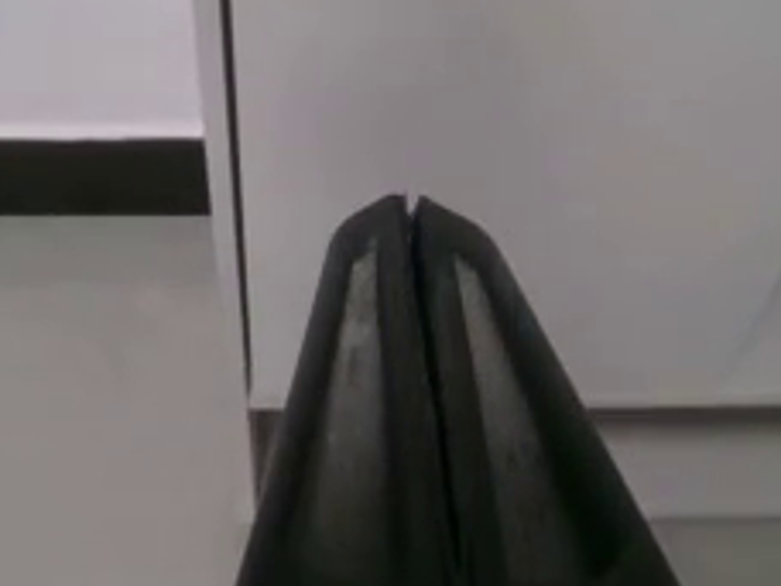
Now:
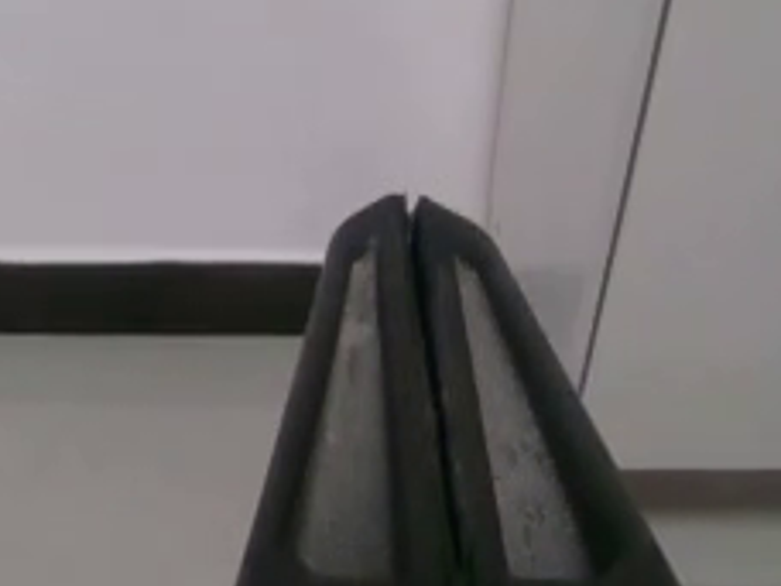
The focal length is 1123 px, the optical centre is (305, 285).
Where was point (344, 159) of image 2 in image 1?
[62, 28]
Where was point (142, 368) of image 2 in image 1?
out of view
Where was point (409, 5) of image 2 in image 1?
out of view
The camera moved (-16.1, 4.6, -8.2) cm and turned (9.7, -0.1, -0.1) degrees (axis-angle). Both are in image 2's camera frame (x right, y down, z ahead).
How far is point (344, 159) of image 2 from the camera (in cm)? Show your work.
Same point in image 1: (62, 28)
Lens distortion: small
With the camera's turn undone = (62, 28) rotated by (-9.7, 0.1, 0.1) degrees = (70, 222)
Disparity in x = 70 - 344 = -274 px
Pixels from centre = 70 - 305 = -235 px
Depth = (focal length × move right - pixels from centre × move ahead) / disparity = (1123 × (-16.1) - (-235) × (-8.2)) / (-274) = (-18080.3 - 1927) / (-274) = -20007.3 / (-274) = 73.0 cm
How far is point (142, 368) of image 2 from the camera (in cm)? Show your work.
Same point in image 1: out of view, so can't triangulate
Depth by eye ≈ 78.5 cm
